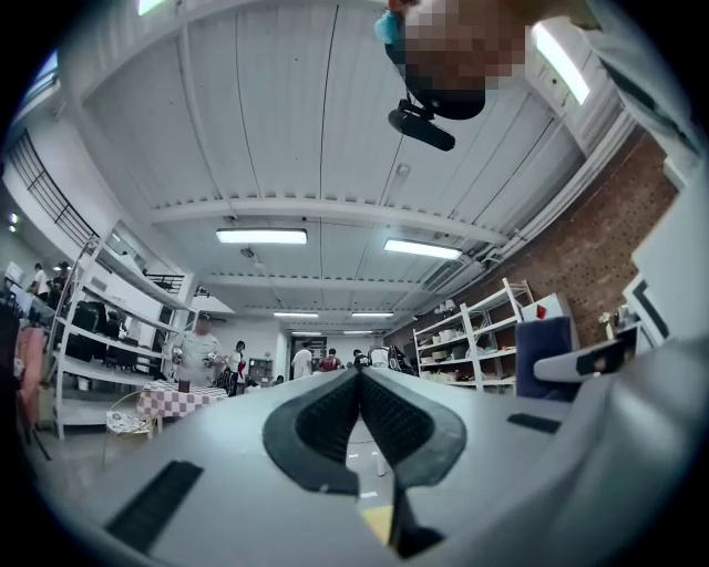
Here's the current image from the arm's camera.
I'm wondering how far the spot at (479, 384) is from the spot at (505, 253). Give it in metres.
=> 2.25 m
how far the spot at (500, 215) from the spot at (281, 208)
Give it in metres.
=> 3.11 m
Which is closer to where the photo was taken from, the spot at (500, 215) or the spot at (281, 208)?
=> the spot at (281, 208)
